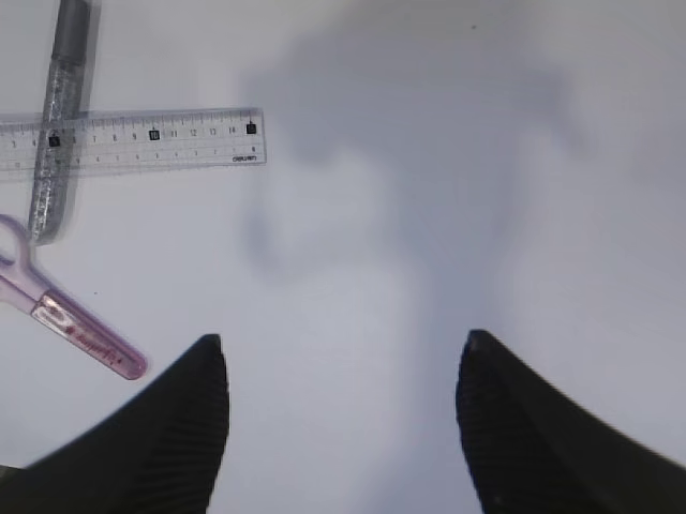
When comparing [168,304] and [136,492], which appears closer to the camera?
[136,492]

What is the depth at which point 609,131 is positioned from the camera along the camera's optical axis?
0.28 meters

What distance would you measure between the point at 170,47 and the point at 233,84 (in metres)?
0.04

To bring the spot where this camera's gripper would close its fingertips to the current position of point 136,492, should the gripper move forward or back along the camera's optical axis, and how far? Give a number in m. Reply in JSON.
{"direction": "back", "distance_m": 0.053}

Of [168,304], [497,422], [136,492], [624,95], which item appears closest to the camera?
[136,492]

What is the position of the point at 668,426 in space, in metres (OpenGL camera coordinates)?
(0.181, -0.106, -0.296)

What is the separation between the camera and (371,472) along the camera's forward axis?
307 mm

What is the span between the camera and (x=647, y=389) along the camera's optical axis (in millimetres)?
293

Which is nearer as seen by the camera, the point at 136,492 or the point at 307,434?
the point at 136,492

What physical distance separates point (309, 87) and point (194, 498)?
0.22m

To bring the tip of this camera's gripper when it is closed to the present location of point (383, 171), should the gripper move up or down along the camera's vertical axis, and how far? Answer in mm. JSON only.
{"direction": "up", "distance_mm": 61}

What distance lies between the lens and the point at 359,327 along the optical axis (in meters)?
0.30

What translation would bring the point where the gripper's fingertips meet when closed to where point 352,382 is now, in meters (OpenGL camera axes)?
(0.005, -0.058, -0.179)

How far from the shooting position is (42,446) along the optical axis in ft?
1.02

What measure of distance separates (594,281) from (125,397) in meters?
0.27

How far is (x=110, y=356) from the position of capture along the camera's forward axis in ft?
0.98

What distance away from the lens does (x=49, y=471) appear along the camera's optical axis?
0.07 m

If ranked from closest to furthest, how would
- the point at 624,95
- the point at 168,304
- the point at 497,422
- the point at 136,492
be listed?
the point at 136,492
the point at 497,422
the point at 624,95
the point at 168,304

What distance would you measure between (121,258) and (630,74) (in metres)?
0.29

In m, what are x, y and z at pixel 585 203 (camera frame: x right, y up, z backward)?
(0.127, 0.018, -0.280)

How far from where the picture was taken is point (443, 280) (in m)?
0.29

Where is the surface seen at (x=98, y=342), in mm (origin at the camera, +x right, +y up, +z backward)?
(-139, -59, -298)

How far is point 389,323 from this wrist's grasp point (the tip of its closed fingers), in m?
0.18

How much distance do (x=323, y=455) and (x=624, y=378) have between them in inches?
6.87

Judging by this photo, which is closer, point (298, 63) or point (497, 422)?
point (497, 422)

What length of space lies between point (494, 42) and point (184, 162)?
174 mm

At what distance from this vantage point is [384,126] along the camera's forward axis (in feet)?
0.92
